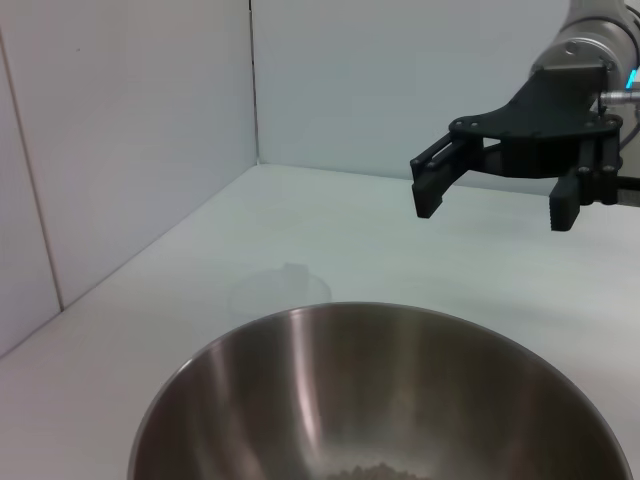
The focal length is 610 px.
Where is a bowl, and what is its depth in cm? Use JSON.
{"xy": [321, 392], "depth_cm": 37.8}
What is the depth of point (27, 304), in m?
0.49
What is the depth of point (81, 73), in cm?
51.0
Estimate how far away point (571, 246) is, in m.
0.64
